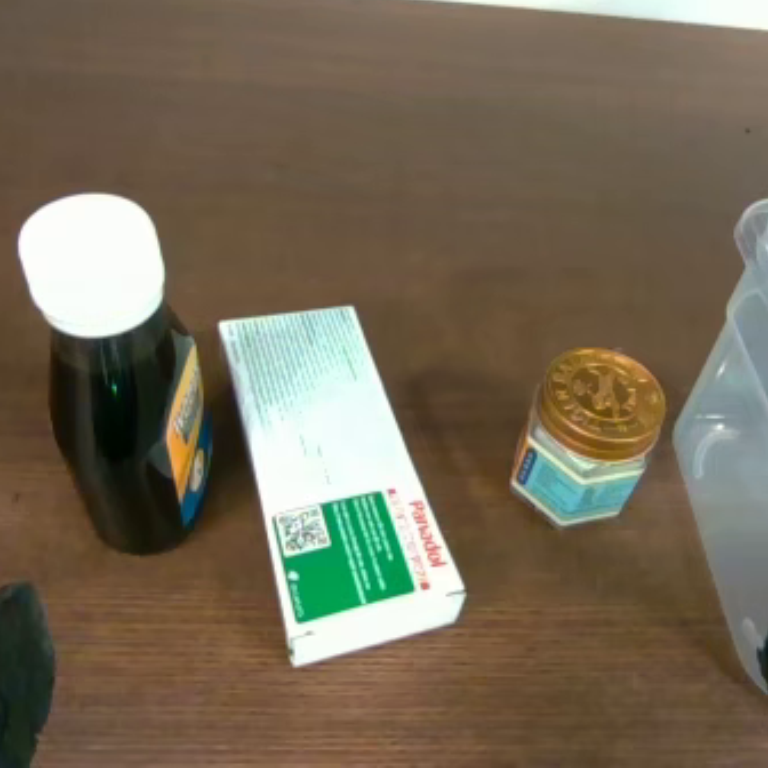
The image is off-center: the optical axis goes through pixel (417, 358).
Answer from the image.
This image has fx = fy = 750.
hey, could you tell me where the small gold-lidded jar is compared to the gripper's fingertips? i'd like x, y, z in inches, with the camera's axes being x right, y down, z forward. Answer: 2.3, -0.7, 5.3
